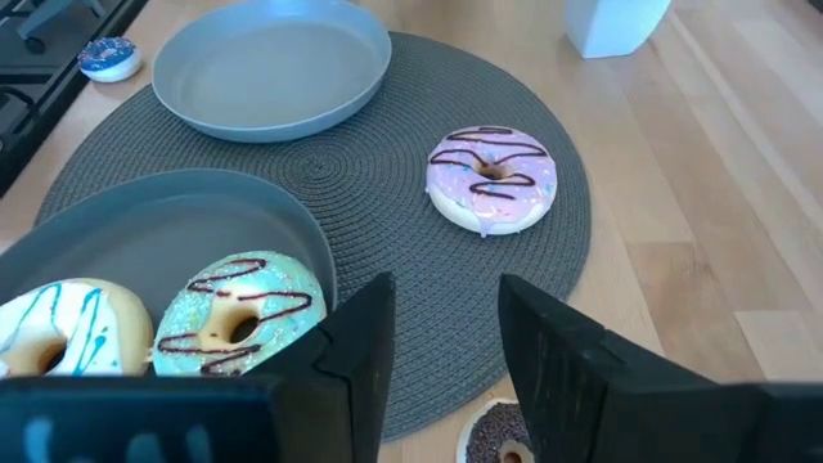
Prompt: Tracing a straight line with your finger from the tiny dark donut at (500, 439) toward the cream donut at (52, 329), do you move left or right?
Options: right | left
Response: left

Prompt: Discarding the one that sits lower in the picture, which of the tiny dark donut at (500, 439) or the cream donut at (52, 329) is kept?
Options: the cream donut | the tiny dark donut
Response: the cream donut

